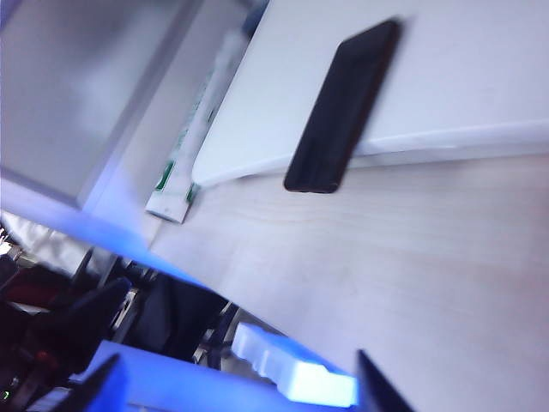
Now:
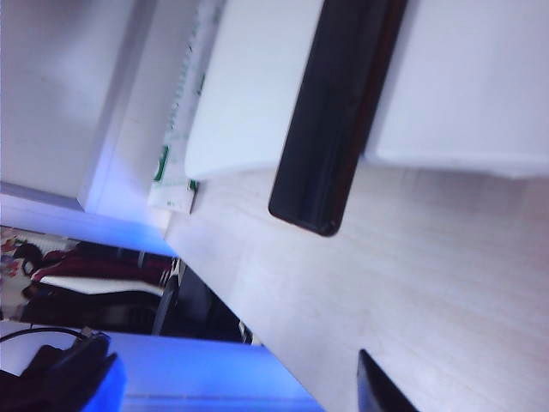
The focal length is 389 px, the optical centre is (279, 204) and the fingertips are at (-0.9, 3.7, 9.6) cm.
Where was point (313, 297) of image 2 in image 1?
[301, 268]
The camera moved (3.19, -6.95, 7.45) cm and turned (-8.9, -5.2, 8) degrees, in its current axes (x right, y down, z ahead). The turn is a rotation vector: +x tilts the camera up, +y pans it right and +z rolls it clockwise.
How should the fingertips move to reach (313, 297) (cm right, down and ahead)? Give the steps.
Same point in image 1: (301, 268)
Lens distortion: small
Without the rotation = (301, 268) rotated by (8.9, 5.2, -8) degrees = (341, 201)
Shift in y = 201 - 297 = -96 px
Pixels from centre = 201 - 204 = -3 px
Depth = (focal length * move down - pixels from centre * move ahead) / shift = (389 * (-6.95) - (-3) * 7.45) / (-96) = (-2703.55 - (-22.35)) / (-96) = -2681.2 / (-96) = 27.9 cm
Right of the camera = (x - centre x) * depth / focal length = (313 - 279) * 27.9 / 389 = 2.4 cm
Down from the camera = (y - centre y) * depth / focal length = (297 - 204) * 27.9 / 389 = 6.7 cm
Offset = (right, down, depth) - fingertips = (2.4, 6.7, 27.9) - (-0.9, 3.7, 9.6) = (3.3, 3.0, 18.3) cm
Between the fingers? no
